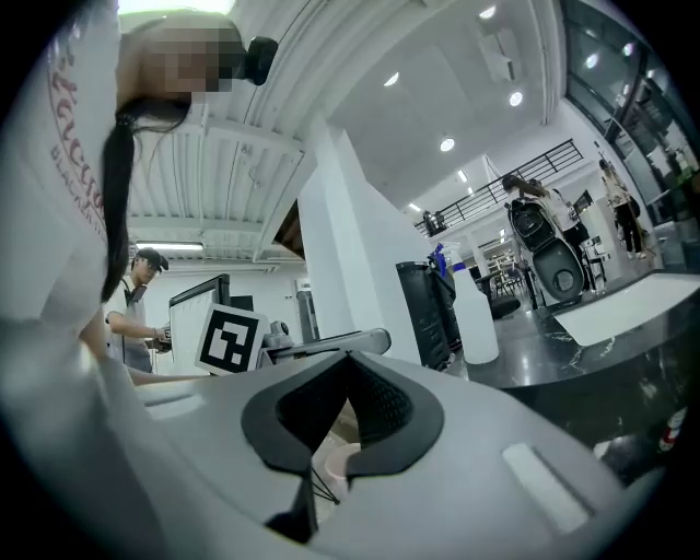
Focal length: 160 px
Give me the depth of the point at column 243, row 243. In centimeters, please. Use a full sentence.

The camera is separated from the point at column 243, row 243 by 273.7 centimeters.

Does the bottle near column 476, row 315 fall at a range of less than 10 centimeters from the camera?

No.

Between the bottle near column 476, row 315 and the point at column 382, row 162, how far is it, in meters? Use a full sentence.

Between the point at column 382, row 162 and the bottle near column 476, row 315, the distance is 5.288 meters.

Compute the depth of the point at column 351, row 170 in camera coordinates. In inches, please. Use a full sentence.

The point at column 351, row 170 lies at roughly 36.5 inches from the camera.

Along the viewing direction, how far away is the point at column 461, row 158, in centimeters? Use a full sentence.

Along the camera's viewing axis, the point at column 461, row 158 is 405.6 centimeters out.

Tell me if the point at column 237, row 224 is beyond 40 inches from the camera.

Yes.

